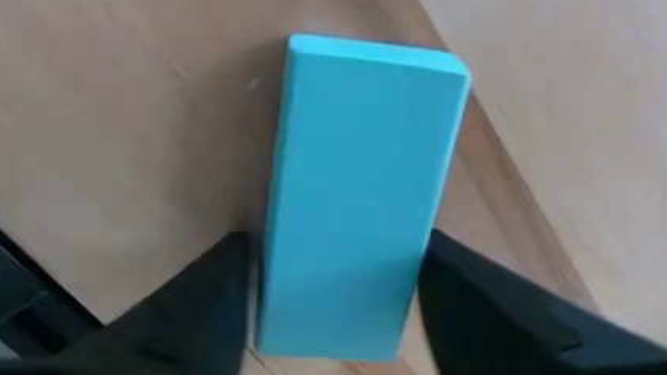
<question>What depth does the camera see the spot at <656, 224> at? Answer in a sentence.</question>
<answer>From the lens, the spot at <656, 224> is about 0.112 m away.</answer>
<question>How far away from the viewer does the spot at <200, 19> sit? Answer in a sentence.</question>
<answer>The z-distance from the camera to the spot at <200, 19> is 0.085 m.</answer>
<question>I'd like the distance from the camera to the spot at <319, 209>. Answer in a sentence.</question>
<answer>The distance between the lens and the spot at <319, 209> is 0.091 m.</answer>
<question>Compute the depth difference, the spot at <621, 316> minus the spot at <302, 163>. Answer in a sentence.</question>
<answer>The depth of the spot at <621, 316> minus the depth of the spot at <302, 163> comes out to 0.035 m.</answer>
